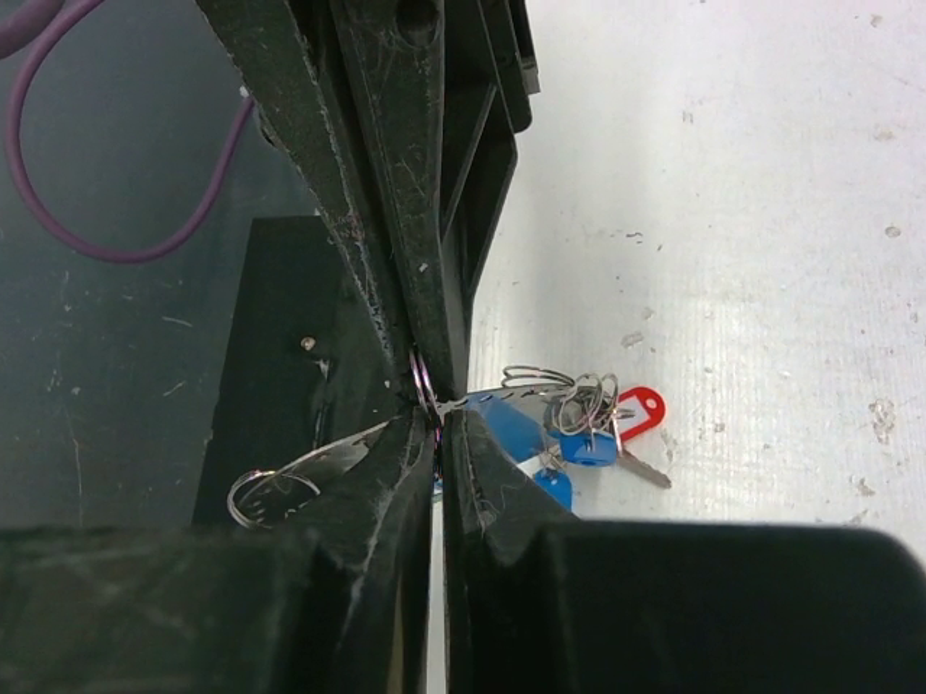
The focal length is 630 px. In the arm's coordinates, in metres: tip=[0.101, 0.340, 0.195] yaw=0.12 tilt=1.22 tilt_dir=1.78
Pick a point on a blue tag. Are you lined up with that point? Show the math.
Blue tag: pixel (588, 454)
Spot straight below the gripper: (532, 501)
Gap right in the image ≈ 0.031 m
Gap up in the image ≈ 0.019 m
Image right, in the arm's axes = (cos(yaw), sin(yaw)) = (cos(0.12), sin(0.12)) = (0.993, 0.120)
Image up, in the arm's axes = (-sin(yaw), cos(yaw)) = (-0.120, 0.993)
Move = gap right × image right + gap up × image up = 0.031 × (0.993, 0.120) + 0.019 × (-0.120, 0.993) = (0.029, 0.023) m
Goal = tip + move = (0.101, 0.340) + (0.029, 0.023) = (0.130, 0.363) m
Distance to move = √(0.029² + 0.023²) = 0.037 m
Lined up (within 0.02 m)? 0.037 ≥ 0.02, so no
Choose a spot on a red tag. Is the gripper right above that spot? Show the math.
Red tag: pixel (640, 401)
Spot straight below the gripper: (532, 501)
Gap right in the image ≈ 0.058 m
Gap up in the image ≈ 0.049 m
Image right, in the arm's axes = (cos(yaw), sin(yaw)) = (cos(0.12), sin(0.12)) = (0.993, 0.120)
Image up, in the arm's axes = (-sin(yaw), cos(yaw)) = (-0.120, 0.993)
Move = gap right × image right + gap up × image up = 0.058 × (0.993, 0.120) + 0.049 × (-0.120, 0.993) = (0.052, 0.056) m
Goal = tip + move = (0.101, 0.340) + (0.052, 0.056) = (0.153, 0.396) m
Distance to move = √(0.052² + 0.056²) = 0.076 m
Lined up (within 0.02 m)? 0.076 ≥ 0.02, so no
